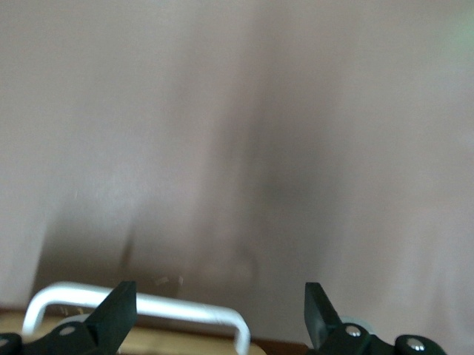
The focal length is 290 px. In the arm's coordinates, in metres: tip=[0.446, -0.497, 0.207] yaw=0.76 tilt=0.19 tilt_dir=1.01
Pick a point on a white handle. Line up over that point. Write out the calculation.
White handle: pixel (72, 293)
Going straight down, the gripper lands at: (201, 222)
Offset right in the picture ≈ -0.110 m
Offset up in the picture ≈ -0.029 m
Picture right, in the arm's axes = (cos(yaw), sin(yaw)) = (cos(0.76), sin(0.76)) = (0.725, 0.689)
Picture up, in the arm's axes = (-sin(yaw), cos(yaw)) = (-0.689, 0.725)
Move = offset right × picture right + offset up × picture up = -0.110 × (0.725, 0.689) + (-0.029) × (-0.689, 0.725) = (-0.060, -0.097) m
New position = tip + move = (0.446, -0.497) + (-0.060, -0.097) = (0.386, -0.594) m
Length of the move = √((-0.060)² + (-0.097)²) = 0.114 m
Lined up already (within 0.02 m)? 0.114 ≥ 0.02, so no
